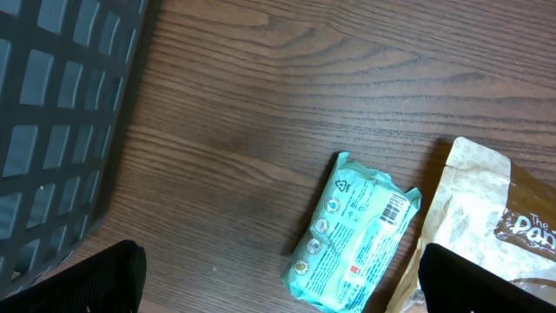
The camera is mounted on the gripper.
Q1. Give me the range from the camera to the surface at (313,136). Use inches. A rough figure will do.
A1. 10 in

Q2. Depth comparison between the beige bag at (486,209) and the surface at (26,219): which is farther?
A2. the beige bag at (486,209)

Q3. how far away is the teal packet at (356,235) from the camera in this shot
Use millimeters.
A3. 229 mm

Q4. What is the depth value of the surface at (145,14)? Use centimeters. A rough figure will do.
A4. 21 cm

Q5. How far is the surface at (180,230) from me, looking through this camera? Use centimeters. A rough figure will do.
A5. 26 cm

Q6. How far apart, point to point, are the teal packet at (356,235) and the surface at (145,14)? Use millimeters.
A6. 239 mm

